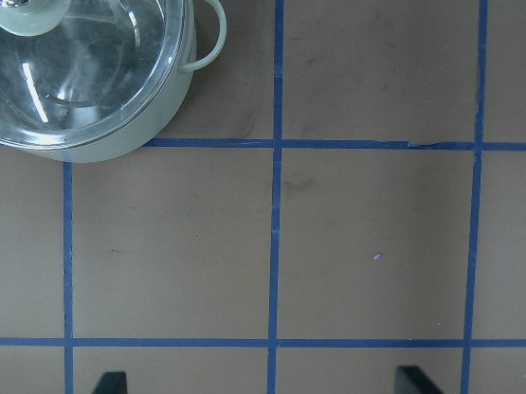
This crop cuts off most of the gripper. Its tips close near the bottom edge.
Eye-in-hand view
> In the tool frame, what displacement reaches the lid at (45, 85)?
7.4 inches to the left, 6.3 inches up, 11.0 inches forward
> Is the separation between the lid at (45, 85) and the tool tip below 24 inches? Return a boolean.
True
